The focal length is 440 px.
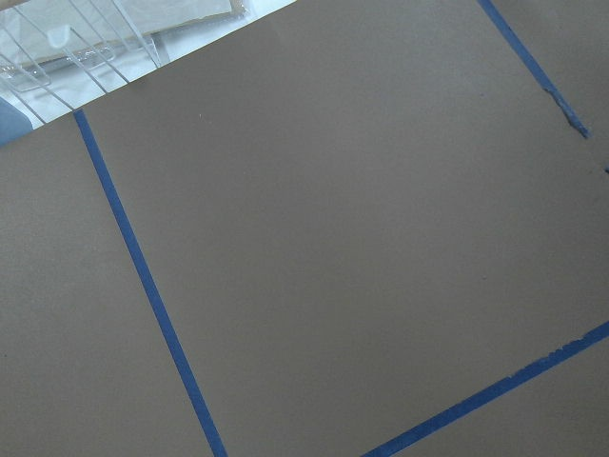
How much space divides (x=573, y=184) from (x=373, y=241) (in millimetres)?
181

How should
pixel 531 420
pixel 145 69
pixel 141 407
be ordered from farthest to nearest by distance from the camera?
pixel 145 69 > pixel 141 407 > pixel 531 420

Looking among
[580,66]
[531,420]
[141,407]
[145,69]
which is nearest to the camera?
[531,420]

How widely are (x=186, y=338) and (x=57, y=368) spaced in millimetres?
117

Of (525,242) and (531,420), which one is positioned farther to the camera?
(525,242)

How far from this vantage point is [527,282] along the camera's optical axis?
14.56 inches

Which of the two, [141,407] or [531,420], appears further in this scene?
[141,407]

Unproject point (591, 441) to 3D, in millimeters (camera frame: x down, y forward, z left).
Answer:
(162, 339, -221)

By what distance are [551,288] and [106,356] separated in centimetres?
38.2

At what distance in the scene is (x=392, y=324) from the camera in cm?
37.1

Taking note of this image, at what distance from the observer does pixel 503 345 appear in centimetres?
36.0

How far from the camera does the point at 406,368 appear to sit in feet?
1.187

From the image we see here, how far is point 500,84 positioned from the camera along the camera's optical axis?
1.348 feet

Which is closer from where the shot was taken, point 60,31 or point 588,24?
point 60,31

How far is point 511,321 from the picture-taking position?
36.4 cm

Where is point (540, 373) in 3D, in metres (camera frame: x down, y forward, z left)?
(0.114, 0.353, -0.188)

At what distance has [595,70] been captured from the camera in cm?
40.7

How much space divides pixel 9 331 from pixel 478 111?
0.468 metres

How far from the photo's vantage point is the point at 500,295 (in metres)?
0.369

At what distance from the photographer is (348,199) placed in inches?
15.66

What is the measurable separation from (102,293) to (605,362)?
1.398 ft

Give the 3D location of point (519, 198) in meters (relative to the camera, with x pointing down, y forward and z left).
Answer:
(-0.028, 0.386, -0.187)

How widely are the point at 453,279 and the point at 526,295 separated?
0.198ft
